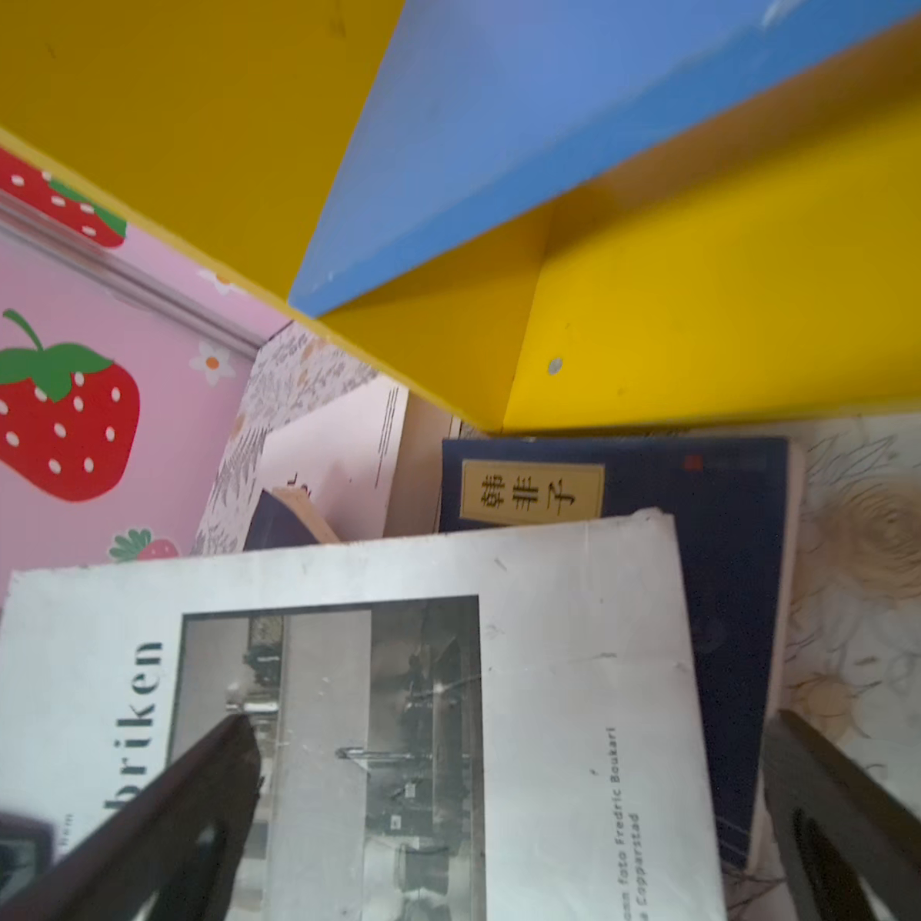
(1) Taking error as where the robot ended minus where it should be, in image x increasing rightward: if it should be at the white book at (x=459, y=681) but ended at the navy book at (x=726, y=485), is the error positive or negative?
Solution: positive
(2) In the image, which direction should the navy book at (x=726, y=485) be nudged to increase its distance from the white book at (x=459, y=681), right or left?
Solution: right
